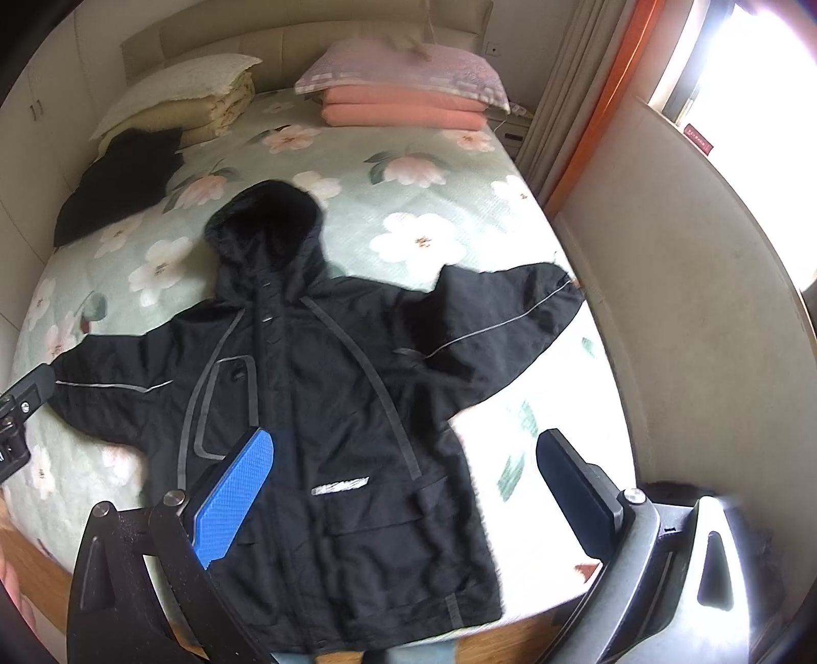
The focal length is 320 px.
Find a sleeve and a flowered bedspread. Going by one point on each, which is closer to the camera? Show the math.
Sleeve: pixel (480, 328), depth ≈ 50.9 cm
Flowered bedspread: pixel (412, 201), depth ≈ 73.8 cm
Depths: 50.9 < 73.8
Closer: sleeve
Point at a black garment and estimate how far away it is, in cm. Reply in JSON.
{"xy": [356, 374], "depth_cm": 49.4}
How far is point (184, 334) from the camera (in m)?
0.475
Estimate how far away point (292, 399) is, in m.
0.468
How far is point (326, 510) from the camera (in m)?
0.395
